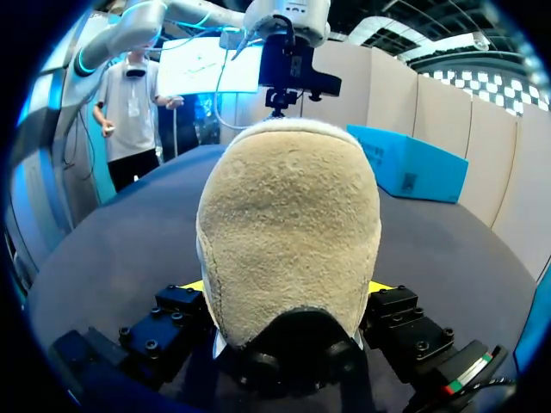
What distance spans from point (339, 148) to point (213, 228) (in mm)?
55

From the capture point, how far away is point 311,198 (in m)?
0.060

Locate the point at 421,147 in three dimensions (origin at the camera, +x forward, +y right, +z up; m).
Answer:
(0.301, 0.295, 0.141)

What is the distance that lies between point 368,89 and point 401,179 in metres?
1.662

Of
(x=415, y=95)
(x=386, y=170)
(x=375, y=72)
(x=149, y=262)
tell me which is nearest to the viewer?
(x=149, y=262)

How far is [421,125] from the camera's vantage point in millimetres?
1624

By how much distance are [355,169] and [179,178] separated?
41.8cm

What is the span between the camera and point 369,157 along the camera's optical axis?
458 mm

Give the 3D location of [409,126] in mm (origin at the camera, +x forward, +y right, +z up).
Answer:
(1670, 1487, 1037)

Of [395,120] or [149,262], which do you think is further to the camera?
[395,120]

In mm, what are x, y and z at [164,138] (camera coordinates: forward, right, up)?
(1554, -1371, 810)

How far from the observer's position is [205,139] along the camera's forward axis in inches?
74.60

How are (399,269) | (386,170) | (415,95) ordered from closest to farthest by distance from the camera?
(399,269)
(386,170)
(415,95)

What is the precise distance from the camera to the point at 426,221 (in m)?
0.266

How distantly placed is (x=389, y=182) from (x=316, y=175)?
15.25 inches

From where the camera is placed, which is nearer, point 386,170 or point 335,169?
point 335,169

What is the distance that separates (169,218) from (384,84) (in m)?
2.118

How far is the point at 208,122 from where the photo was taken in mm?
1825

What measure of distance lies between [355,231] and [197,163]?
0.552 metres

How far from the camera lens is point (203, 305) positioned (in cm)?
7.8

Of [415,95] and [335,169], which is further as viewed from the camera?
[415,95]

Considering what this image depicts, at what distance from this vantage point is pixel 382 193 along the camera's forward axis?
370 millimetres

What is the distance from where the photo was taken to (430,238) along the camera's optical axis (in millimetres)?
218
